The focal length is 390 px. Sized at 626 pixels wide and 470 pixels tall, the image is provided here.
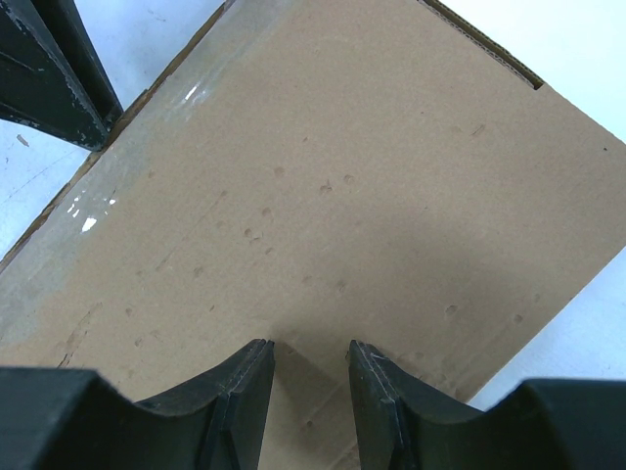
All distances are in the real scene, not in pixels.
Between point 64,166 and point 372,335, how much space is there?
0.19 metres

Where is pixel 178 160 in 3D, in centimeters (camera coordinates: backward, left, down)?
(-15.6, 5.4, -3.0)

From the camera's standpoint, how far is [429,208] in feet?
0.47

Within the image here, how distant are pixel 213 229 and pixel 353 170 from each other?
0.06 metres

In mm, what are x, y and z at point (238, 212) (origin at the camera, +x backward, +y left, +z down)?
(-155, 29, -8)

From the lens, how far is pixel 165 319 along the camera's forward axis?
17.4 cm

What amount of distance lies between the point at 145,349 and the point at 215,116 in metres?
0.11

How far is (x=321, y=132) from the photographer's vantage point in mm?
146

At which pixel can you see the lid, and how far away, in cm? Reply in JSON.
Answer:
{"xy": [323, 176], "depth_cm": 14.8}

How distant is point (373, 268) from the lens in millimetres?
148

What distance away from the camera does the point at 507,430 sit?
0.04 metres

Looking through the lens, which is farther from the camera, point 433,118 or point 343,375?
point 343,375

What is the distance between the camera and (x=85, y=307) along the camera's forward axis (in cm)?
17.4

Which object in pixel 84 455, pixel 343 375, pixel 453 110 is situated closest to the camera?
pixel 84 455

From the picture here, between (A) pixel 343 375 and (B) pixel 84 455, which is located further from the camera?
(A) pixel 343 375

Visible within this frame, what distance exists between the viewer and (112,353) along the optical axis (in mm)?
179

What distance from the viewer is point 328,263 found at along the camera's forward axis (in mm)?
150

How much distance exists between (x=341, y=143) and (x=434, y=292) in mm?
66
